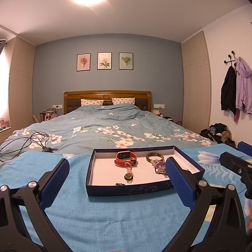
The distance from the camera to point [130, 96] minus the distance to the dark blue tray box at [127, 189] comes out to 7 feet.
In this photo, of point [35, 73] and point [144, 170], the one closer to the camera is point [144, 170].
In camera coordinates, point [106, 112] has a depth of 6 feet.
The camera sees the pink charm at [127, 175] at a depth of 1 foot.
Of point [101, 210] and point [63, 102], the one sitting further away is point [63, 102].
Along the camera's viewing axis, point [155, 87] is 8 feet out.
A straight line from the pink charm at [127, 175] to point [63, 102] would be 8 feet long.
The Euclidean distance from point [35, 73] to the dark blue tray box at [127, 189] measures 10 feet.
